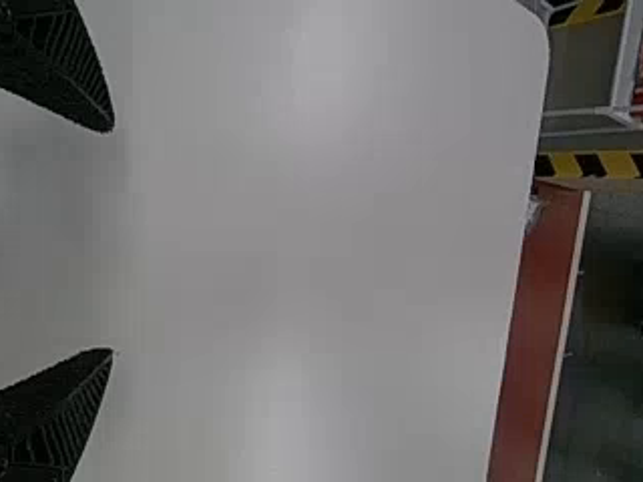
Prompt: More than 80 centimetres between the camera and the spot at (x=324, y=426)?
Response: no

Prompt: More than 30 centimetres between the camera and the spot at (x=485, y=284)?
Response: yes

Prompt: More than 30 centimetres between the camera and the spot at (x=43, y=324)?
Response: no

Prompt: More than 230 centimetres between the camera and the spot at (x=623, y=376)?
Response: yes

